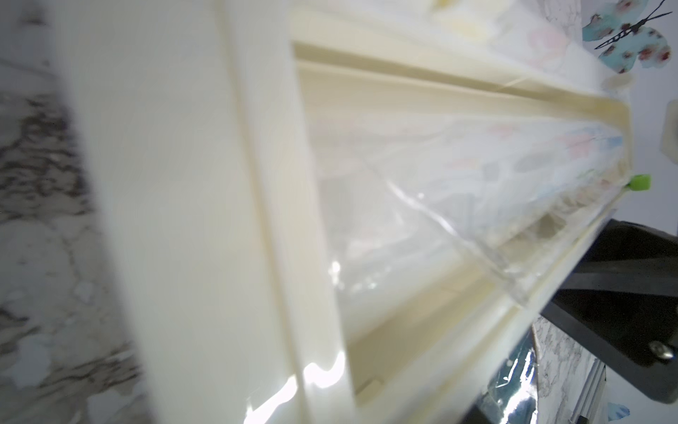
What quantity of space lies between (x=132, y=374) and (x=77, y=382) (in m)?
0.01

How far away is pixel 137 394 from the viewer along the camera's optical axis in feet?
0.26

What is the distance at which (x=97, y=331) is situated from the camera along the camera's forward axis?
0.247 feet

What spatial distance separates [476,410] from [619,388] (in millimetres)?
793

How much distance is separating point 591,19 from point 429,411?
703 mm

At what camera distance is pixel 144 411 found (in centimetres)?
8.0

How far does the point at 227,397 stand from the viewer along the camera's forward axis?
7.4 centimetres

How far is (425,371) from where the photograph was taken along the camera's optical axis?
0.08 metres

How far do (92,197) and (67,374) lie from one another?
0.05 meters

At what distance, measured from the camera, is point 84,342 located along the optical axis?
74 millimetres

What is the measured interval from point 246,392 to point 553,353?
43.8 centimetres

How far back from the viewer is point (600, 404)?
0.48 meters

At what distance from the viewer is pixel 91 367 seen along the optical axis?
74 millimetres

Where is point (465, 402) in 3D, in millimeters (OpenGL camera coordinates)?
(37, -52, -68)

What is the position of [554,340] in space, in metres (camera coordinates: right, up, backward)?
(0.309, -0.172, -0.332)

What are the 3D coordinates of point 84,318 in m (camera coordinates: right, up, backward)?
(-0.079, -0.031, -0.074)

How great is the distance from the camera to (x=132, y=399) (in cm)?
7.9
